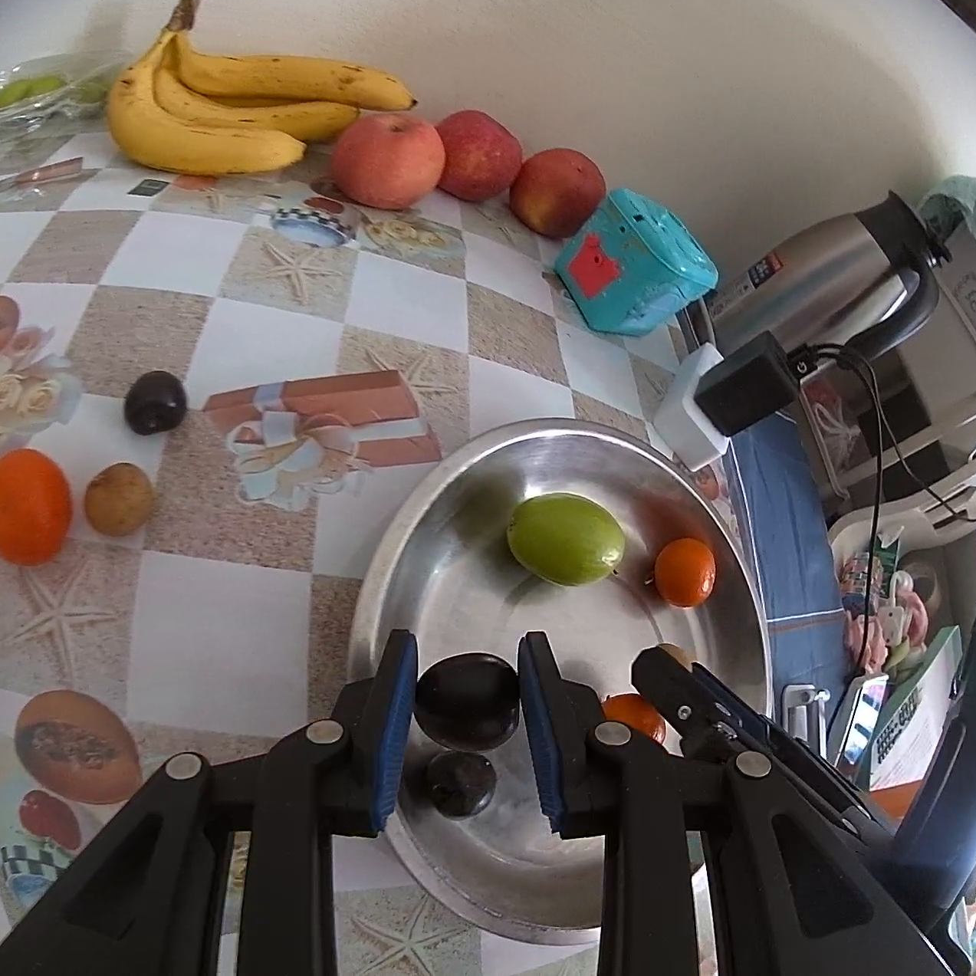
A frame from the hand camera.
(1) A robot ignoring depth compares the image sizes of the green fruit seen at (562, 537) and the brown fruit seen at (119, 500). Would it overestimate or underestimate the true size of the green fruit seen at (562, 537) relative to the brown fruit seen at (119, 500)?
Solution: underestimate
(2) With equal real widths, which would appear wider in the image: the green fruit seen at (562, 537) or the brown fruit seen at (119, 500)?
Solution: the brown fruit
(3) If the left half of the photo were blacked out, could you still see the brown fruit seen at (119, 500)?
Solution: no
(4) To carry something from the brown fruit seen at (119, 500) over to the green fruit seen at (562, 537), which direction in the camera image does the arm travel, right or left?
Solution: right
